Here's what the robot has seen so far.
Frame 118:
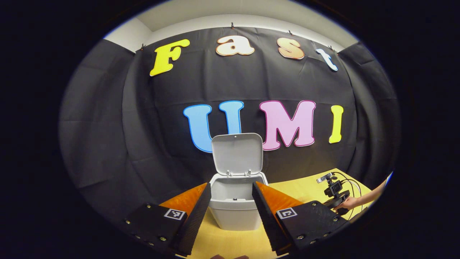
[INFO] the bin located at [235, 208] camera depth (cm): 28
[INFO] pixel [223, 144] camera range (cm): 43
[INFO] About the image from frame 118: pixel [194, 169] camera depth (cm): 70
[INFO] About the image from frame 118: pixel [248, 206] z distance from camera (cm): 27
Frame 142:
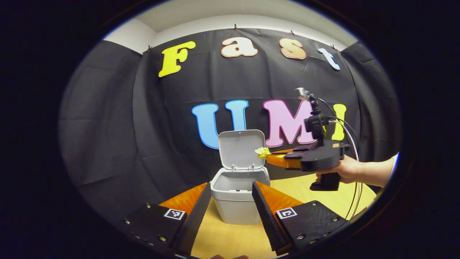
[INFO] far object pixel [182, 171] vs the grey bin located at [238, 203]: pixel [182, 171]
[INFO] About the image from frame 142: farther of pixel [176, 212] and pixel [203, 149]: pixel [203, 149]
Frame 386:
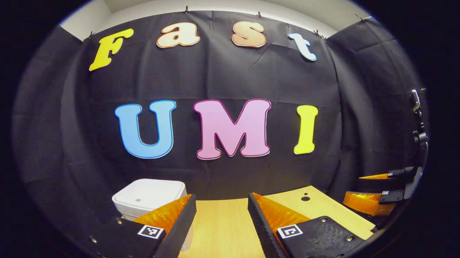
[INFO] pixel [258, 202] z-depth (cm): 12
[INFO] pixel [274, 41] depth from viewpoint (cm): 63
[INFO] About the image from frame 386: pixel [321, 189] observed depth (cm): 76
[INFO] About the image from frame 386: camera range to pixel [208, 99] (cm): 62
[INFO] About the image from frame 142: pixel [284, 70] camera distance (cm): 55
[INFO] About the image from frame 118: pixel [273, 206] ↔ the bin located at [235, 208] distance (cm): 27
